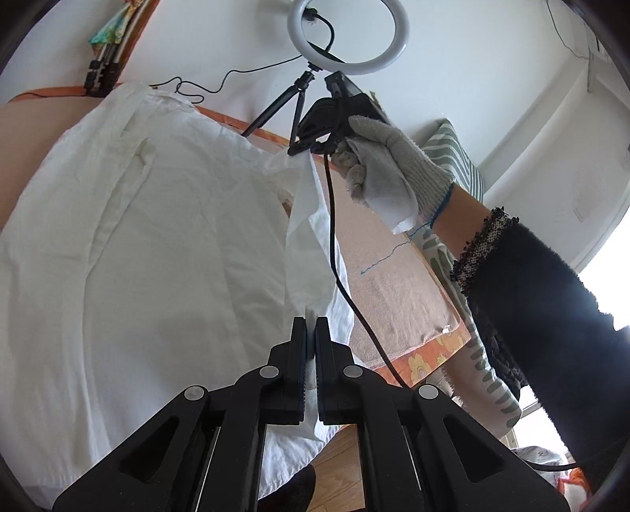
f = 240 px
(1) What's the distance from my viewpoint to the spot at 208,100?
A) 449 mm B) 241 mm
Solution: A
(2) Can you tell me which is farther away, the spot at 395,244 or the spot at 380,156?
A) the spot at 380,156 B) the spot at 395,244
Solution: B
(3) distance from the spot at 208,100 to the spot at 106,314?
A) 4520 mm B) 1106 mm C) 2236 mm D) 547 mm
Solution: D
(4) How far does the spot at 225,357 lie from the point of view of this shot?
A) 255 mm B) 160 mm
Solution: B
(5) Camera distance of the spot at 202,185?
A) 265 mm B) 154 mm C) 457 mm D) 89 mm
Solution: A
(6) If I drew a straight line from the spot at 202,185 to the spot at 463,132, how long would it be?
A) 1039 mm B) 1736 mm C) 2900 mm
Solution: A
(7) Ranking the spot at 463,132 and the spot at 106,314 by distance from the camera, which comes out farther?
A) the spot at 106,314 B) the spot at 463,132
Solution: B
